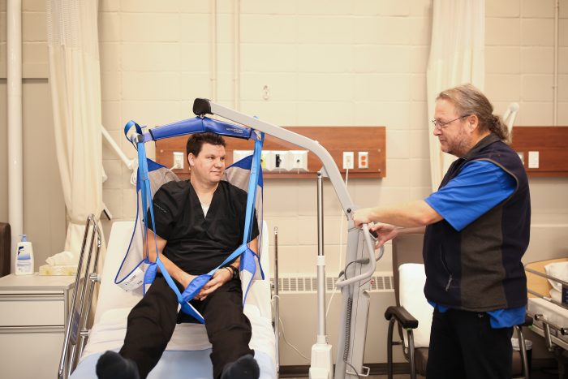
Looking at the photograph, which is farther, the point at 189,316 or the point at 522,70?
the point at 522,70

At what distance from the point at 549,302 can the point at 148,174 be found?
209 centimetres

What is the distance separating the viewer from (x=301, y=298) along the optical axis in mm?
3391

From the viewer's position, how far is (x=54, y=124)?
3.15 metres

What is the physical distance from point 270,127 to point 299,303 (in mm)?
1755

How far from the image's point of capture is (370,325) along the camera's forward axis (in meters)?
3.41

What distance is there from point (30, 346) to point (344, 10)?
268cm

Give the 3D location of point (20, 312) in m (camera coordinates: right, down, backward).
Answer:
(-1.35, 0.63, -2.80)

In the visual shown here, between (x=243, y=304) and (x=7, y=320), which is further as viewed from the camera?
(x=7, y=320)

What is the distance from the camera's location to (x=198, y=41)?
136 inches

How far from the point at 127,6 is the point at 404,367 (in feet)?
9.49

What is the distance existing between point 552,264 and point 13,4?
3491 mm

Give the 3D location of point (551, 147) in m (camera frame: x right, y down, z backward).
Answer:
(1.73, -0.27, -3.54)

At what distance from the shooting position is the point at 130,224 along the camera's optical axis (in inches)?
109

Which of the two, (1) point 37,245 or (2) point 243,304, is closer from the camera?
(2) point 243,304

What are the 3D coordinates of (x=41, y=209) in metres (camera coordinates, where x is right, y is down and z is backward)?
(-1.55, 0.13, -3.49)

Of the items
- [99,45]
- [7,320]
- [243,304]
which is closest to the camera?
[243,304]

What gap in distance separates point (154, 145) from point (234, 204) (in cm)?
108

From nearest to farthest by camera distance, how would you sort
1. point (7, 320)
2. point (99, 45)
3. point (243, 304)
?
point (243, 304)
point (7, 320)
point (99, 45)

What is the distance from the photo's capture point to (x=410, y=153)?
3.57m

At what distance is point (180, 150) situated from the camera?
3.38 metres

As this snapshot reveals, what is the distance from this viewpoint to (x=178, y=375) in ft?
6.47

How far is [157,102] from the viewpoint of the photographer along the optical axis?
3461 mm
